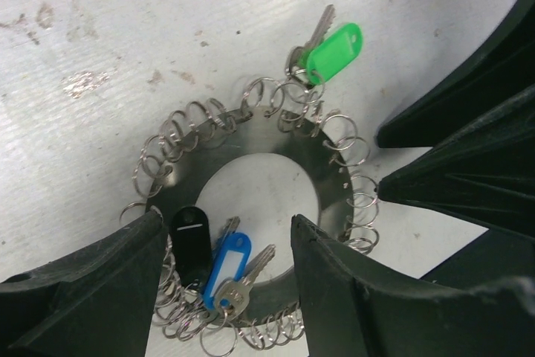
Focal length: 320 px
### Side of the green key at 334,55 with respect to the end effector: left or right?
right

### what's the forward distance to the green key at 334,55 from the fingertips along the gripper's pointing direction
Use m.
0.103 m

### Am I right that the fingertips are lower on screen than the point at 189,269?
no

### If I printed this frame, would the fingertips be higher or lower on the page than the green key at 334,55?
lower

